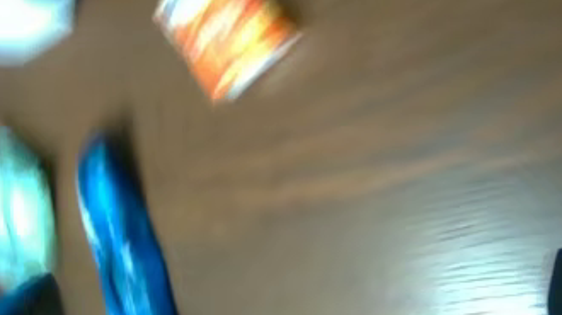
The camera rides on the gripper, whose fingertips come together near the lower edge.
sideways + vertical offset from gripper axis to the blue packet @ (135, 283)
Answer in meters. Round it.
left by 0.12; down by 0.22
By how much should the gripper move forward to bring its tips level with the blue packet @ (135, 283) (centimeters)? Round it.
24
